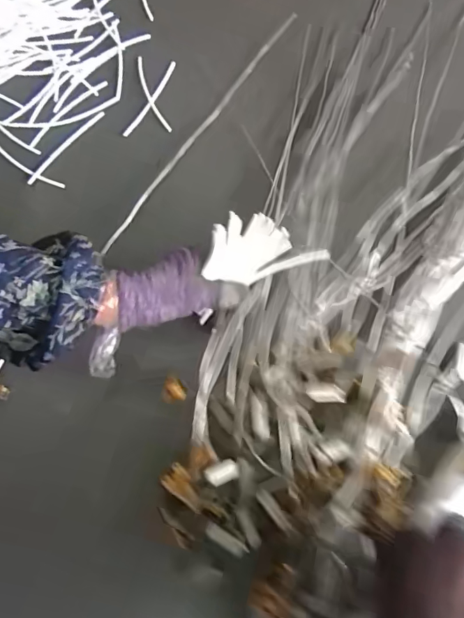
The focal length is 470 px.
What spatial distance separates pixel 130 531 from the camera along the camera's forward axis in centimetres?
47.6

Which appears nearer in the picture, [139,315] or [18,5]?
[139,315]

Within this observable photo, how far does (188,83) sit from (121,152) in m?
0.134

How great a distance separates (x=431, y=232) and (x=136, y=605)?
46.5 centimetres

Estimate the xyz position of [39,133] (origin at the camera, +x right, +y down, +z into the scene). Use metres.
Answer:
(-0.236, -0.217, 0.564)

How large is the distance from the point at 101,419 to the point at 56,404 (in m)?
0.049

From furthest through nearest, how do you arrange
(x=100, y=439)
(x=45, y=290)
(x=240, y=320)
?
(x=100, y=439) > (x=240, y=320) > (x=45, y=290)

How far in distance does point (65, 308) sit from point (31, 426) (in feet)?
0.585

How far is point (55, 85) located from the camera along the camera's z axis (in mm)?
589

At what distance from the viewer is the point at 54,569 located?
1.511 ft

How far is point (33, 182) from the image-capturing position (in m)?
0.549

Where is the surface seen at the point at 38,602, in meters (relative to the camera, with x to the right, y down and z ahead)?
(-0.169, 0.253, 0.450)

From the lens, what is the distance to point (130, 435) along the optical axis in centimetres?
50.4

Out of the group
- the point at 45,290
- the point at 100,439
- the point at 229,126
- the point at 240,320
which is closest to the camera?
the point at 45,290

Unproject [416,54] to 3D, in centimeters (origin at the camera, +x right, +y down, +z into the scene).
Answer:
(24.7, -34.1, 58.5)

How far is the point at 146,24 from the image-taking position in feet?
2.042

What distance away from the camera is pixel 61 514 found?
477 mm

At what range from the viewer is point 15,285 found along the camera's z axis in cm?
38.1

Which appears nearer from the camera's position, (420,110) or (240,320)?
(240,320)

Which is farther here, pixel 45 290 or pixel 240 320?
pixel 240 320

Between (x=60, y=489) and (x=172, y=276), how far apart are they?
0.788ft

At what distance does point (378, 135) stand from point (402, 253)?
0.177 metres

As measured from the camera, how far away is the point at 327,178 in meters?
0.527
